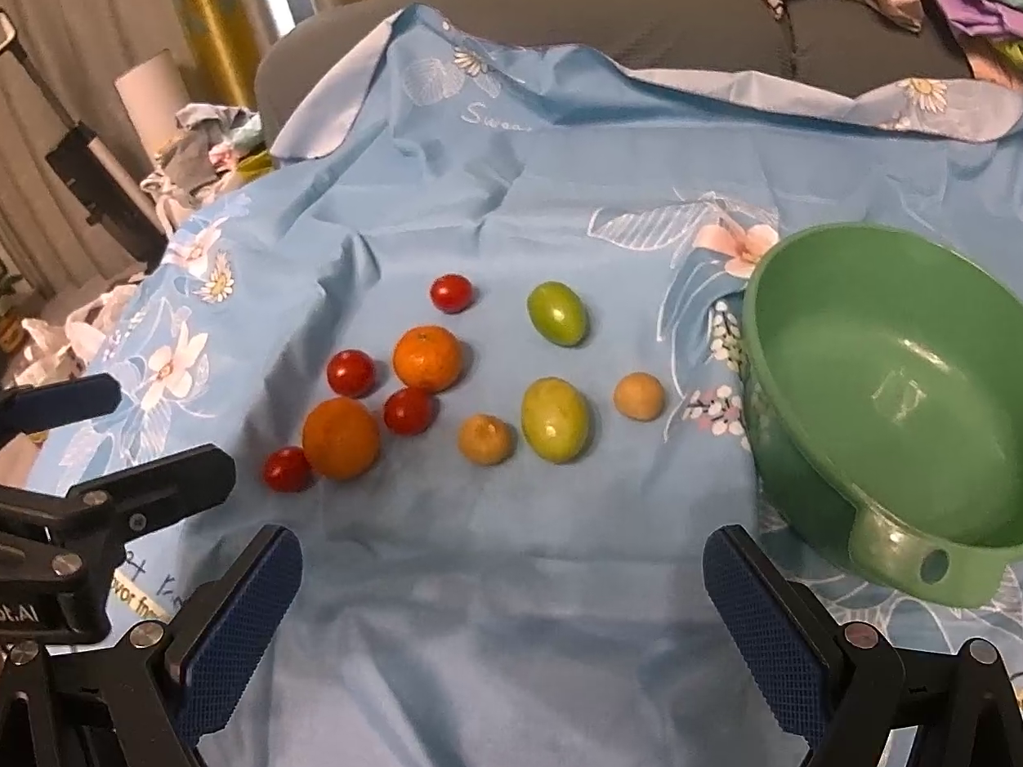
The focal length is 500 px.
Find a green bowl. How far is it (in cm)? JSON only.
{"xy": [916, 424], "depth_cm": 21.8}
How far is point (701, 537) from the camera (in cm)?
19.1
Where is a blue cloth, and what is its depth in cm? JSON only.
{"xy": [503, 682], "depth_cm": 18.5}
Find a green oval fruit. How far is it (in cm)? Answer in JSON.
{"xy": [553, 412], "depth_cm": 24.8}
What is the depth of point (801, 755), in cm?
13.6
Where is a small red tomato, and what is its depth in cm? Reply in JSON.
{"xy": [349, 372], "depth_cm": 30.5}
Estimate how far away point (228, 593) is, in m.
0.077
